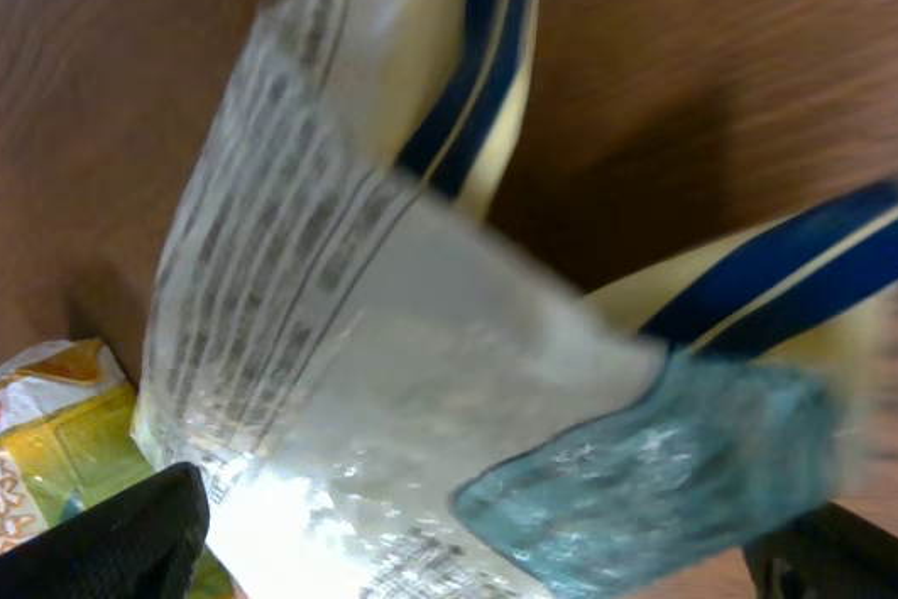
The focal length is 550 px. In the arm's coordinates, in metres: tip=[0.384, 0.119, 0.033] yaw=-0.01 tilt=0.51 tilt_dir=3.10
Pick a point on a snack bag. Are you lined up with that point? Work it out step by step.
Snack bag: at (41, 422)
Where the gripper would land: (469, 493)
Error right in the image ~ -0.191 m
Error up in the image ~ -0.061 m (measured parallel to the ground, though from here the point appears above the landing spot)
Image right, in the arm's axes = (cos(yaw), sin(yaw)) = (cos(-0.01), sin(-0.01)) = (1.000, -0.010)
Image up, in the arm's axes = (-sin(yaw), cos(yaw)) = (0.010, 1.000)
Move = error right * image right + error up * image up = -0.191 * (1.000, -0.010) + (-0.061) * (0.010, 1.000) = (-0.192, -0.059) m
Target = tip + move = (0.384, 0.119) + (-0.192, -0.059) = (0.192, 0.060) m
Distance to move = sqrt((-0.192)**2 + (-0.059)**2) = 0.201 m
Lined up (within 0.02 m)? 0.201 >= 0.02, so no
